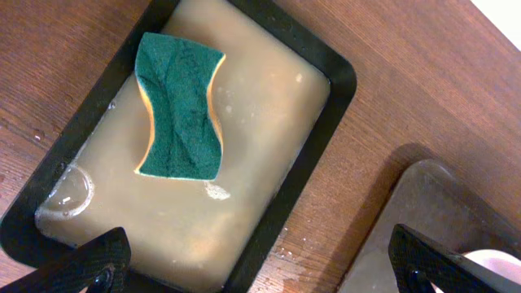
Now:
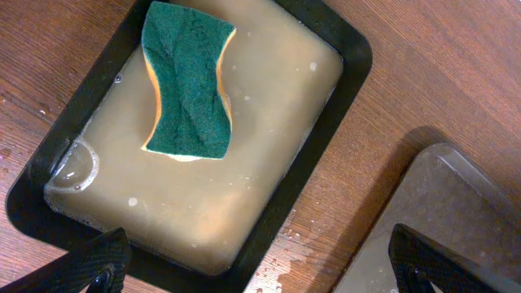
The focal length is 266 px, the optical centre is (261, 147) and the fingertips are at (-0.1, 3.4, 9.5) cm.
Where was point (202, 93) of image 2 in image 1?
[192, 118]
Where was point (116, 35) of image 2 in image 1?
[111, 63]
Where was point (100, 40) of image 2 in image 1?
[96, 68]
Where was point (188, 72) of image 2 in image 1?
[179, 98]
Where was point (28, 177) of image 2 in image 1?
[20, 203]
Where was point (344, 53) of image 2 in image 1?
[331, 76]
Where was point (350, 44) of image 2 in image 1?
[335, 67]
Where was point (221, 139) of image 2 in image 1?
[212, 161]
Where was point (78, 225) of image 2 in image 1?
[69, 248]
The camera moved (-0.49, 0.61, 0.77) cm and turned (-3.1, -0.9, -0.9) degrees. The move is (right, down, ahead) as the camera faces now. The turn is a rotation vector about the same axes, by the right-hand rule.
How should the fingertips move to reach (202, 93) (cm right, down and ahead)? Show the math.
In image 1: (192, 118)
Lens distortion: small
Without the rotation = (192, 118) rotated by (3.1, 0.9, 0.9) degrees = (197, 102)
Shift in y = 102 - 93 = 9 px, too small to triangulate
Depth: about 20.8 cm
Right of the camera = (x - centre x) * depth / focal length = (202 - 261) * 20.8 / 266 = -4.6 cm
Down from the camera = (y - centre y) * depth / focal length = (93 - 147) * 20.8 / 266 = -4.2 cm
From the fingertips = (right, down, depth) - fingertips = (-4.6, -4.2, 20.8) - (-0.1, 3.4, 9.5) = (-4.5, -7.6, 11.3) cm
Between the fingers? no
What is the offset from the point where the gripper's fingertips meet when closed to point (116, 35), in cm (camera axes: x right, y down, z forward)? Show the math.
In image 1: (111, 63)
Lens distortion: small, but the shift is too small to rely on once the turn is undone
Depth: about 18.3 cm
Right of the camera: about -10.2 cm
Down from the camera: about -7.8 cm
From the fingertips = (right, down, depth) - fingertips = (-10.2, -7.8, 18.3) - (-0.1, 3.4, 9.5) = (-10.1, -11.2, 8.8) cm
Between the fingers? no
